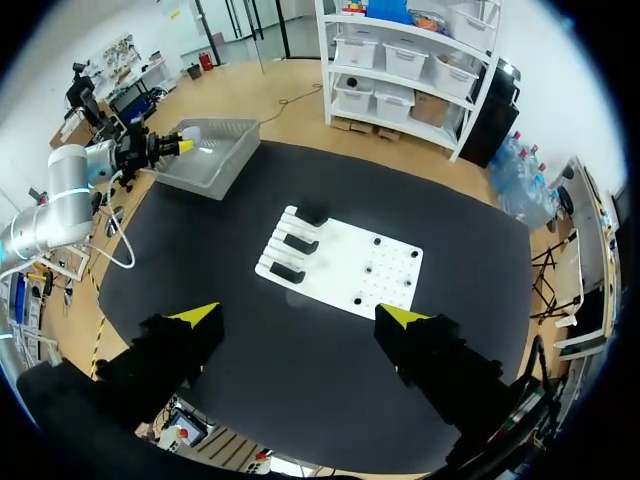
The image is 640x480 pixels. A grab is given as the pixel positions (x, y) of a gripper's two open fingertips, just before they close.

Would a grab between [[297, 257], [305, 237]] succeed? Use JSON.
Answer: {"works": true}

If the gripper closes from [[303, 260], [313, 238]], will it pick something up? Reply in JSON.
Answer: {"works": true}

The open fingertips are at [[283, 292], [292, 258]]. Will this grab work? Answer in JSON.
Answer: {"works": true}

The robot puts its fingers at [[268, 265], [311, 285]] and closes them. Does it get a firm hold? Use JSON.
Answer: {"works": true}

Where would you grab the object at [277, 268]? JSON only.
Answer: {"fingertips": [[284, 285], [293, 265]]}

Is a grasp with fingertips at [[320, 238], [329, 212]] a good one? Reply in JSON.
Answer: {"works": true}

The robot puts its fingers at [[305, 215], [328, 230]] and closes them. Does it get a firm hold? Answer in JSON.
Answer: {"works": false, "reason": "finger_hits_object"}

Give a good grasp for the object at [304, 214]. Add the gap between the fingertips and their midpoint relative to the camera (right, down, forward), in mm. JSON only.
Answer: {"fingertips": [[307, 229], [317, 211]], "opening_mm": 43, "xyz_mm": [10, -25, 414]}

